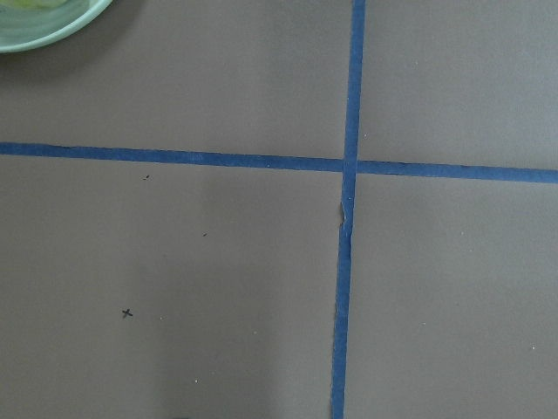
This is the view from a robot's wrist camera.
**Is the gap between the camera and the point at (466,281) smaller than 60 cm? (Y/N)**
Y.

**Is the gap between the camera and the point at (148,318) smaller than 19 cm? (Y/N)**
N.

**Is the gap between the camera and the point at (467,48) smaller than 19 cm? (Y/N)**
N.

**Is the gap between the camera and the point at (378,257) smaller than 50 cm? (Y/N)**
Y.

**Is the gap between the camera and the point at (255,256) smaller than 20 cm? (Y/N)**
N.

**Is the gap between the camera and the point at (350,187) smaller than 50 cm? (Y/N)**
Y.

